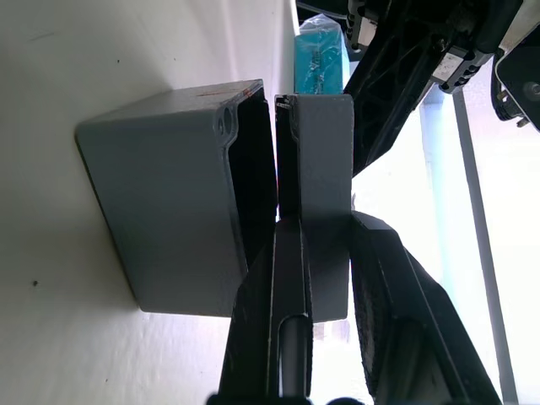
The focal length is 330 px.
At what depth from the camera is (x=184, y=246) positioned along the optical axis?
3.80 inches

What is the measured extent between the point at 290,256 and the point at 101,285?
0.058 metres

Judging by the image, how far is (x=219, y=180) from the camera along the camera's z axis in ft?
0.283

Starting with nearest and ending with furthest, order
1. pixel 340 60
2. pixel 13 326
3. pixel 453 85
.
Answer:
pixel 13 326 < pixel 453 85 < pixel 340 60

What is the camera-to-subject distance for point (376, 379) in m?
0.065

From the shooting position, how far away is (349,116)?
0.290 ft

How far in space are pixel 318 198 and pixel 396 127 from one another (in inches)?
2.08

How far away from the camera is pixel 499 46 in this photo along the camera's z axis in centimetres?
13.7

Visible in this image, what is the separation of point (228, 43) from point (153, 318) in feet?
0.568

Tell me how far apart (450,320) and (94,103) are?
103mm

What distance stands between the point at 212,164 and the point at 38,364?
6.3cm

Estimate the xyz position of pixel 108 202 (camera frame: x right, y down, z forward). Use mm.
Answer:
(-46, 1, 93)

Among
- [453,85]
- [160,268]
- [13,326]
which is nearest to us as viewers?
[13,326]

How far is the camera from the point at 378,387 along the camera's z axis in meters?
0.065

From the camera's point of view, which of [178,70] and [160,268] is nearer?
[160,268]

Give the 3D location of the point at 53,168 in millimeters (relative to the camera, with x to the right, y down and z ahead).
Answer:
(-53, -8, 80)

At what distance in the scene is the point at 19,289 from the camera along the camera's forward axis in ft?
0.239

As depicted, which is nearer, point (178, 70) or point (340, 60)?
point (178, 70)

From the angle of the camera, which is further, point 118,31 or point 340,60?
point 340,60

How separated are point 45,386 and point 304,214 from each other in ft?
0.253

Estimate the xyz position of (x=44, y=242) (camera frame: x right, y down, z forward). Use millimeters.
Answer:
(-54, 10, 78)

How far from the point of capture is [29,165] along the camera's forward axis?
0.075 metres

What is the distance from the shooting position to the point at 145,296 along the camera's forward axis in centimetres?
10.8
